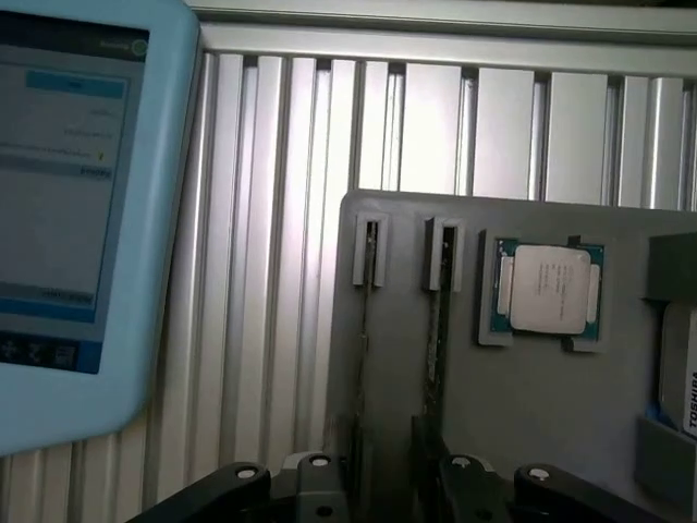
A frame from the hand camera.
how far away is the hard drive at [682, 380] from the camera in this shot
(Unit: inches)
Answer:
7.8
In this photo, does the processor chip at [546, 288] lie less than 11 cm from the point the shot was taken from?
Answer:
No
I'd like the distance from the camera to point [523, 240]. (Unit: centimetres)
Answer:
22.1
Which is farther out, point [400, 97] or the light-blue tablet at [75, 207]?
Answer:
point [400, 97]
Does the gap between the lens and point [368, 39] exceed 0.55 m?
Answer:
No
